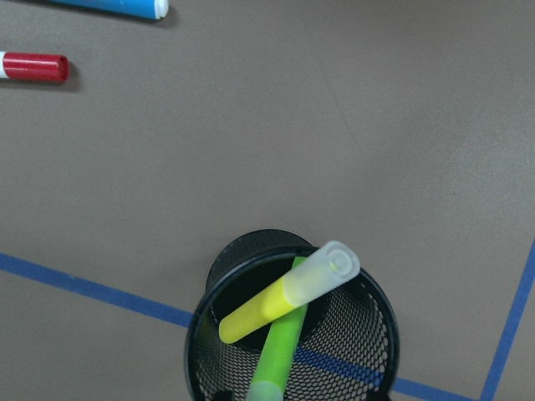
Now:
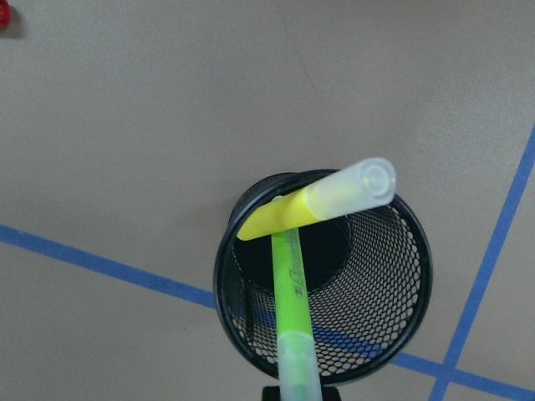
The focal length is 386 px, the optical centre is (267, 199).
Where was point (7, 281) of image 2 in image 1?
[56, 326]
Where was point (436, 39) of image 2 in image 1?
[465, 90]
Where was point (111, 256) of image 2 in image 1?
[159, 299]
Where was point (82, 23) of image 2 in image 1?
[136, 77]
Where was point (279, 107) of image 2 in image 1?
[321, 154]
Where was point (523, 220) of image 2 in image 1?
out of view
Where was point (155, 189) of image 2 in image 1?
[202, 233]
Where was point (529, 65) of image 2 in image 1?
out of view
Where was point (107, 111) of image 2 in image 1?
[158, 159]
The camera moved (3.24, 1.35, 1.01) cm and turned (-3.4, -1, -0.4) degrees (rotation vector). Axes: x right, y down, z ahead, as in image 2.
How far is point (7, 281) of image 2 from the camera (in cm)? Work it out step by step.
In image 1: (56, 326)
Lens distortion: small
Corrected for the turn = (56, 326) rotated by (3.4, 1, 0.4) degrees = (67, 299)
Shift in x = 67 − 7 = 60 px
Pixels from centre = 67 − 267 = -200 px
Depth = (focal length × move right − pixels from centre × move ahead) ÷ shift = (386 × 3.24 − (-200) × 1.01) ÷ 60 = (1250.64 − (-202)) ÷ 60 = 1452.64 ÷ 60 = 24.2 cm
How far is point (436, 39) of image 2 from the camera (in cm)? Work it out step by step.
In image 1: (465, 90)
Lens distortion: small
Corrected for the turn = (465, 90) rotated by (3.4, 1, 0.4) degrees = (478, 65)
Shift in x = 478 − 436 = 42 px
Pixels from centre = 478 − 267 = 211 px
Depth = (focal length × move right − pixels from centre × move ahead) ÷ shift = (386 × 3.24 − 211 × 1.01) ÷ 42 = (1250.64 − 213.11) ÷ 42 = 1037.53 ÷ 42 = 24.7 cm
